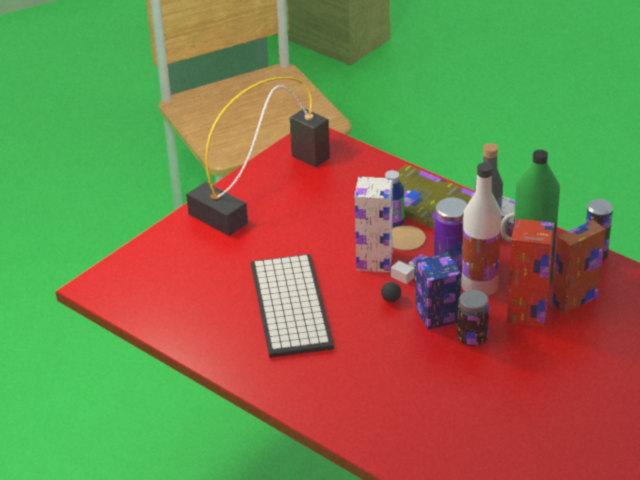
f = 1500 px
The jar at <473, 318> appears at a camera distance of 9.6 feet.
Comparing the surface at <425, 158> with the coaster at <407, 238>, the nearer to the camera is the coaster at <407, 238>.
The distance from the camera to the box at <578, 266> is 9.8 feet.
